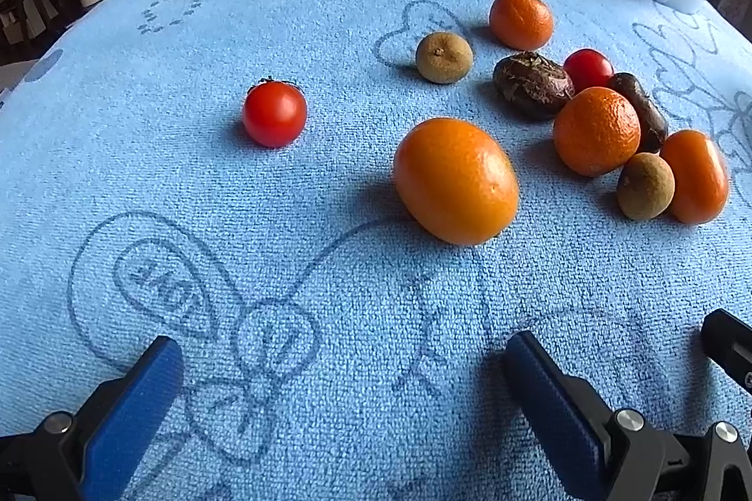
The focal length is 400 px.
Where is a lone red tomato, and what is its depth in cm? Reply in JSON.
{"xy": [274, 113], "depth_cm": 14.8}
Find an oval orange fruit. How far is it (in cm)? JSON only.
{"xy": [455, 181], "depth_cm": 11.1}
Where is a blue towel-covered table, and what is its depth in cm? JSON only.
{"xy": [284, 251], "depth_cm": 13.2}
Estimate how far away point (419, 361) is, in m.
0.108
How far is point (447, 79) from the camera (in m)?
0.177
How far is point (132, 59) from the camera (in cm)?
20.7
